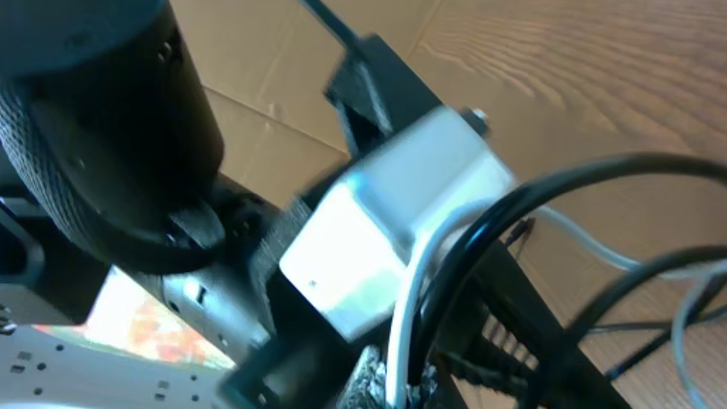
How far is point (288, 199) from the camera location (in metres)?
1.043

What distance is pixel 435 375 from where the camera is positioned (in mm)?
74

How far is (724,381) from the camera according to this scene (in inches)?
9.04

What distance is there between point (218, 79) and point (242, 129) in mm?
107

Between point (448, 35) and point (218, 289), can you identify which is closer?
point (218, 289)

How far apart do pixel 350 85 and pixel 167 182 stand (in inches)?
2.67

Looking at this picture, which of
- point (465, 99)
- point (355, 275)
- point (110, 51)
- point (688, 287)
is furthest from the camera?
point (465, 99)

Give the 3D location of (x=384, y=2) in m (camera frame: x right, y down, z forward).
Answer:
(0.042, -0.385, 0.881)

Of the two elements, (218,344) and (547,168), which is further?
(547,168)

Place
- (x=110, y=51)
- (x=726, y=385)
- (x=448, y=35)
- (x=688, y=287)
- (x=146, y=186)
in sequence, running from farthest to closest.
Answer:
(x=448, y=35)
(x=688, y=287)
(x=726, y=385)
(x=146, y=186)
(x=110, y=51)

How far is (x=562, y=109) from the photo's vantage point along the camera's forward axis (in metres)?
0.435

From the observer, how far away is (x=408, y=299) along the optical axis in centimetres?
7.9

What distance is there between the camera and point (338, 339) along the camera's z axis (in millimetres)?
131

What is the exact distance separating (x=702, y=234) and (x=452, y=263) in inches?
10.66

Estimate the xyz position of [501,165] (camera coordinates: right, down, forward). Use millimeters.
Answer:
(29, -8, 95)

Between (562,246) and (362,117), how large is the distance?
305 mm

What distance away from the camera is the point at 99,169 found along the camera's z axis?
0.417 feet

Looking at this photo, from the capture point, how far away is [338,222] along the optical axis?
0.084 m

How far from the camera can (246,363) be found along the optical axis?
0.401 feet

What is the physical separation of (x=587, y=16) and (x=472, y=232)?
0.470m

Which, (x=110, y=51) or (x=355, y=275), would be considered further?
(x=110, y=51)

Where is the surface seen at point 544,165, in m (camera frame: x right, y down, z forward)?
(0.171, -0.037, 0.425)

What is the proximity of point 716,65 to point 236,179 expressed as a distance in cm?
88.6
